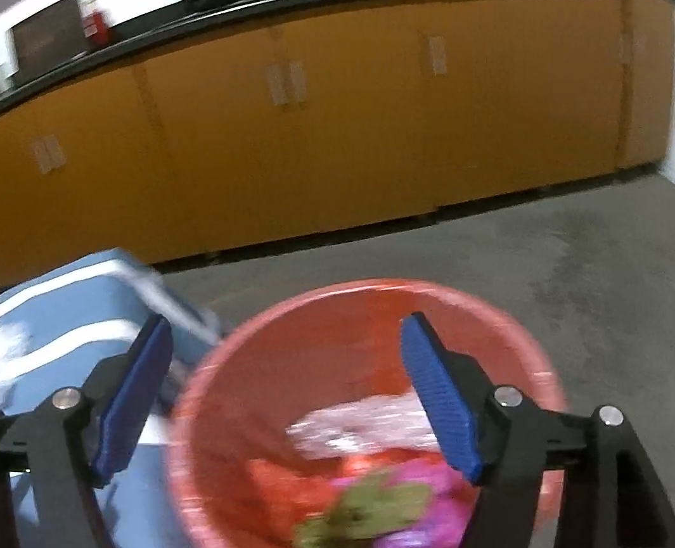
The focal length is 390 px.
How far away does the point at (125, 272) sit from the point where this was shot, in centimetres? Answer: 45.6 cm.
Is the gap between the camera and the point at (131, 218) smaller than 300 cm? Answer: Yes.
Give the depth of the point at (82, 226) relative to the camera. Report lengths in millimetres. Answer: 1076 mm.
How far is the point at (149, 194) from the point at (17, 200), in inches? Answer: 20.7 in.
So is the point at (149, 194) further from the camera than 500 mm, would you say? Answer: Yes.
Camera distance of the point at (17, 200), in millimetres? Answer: 976 mm.
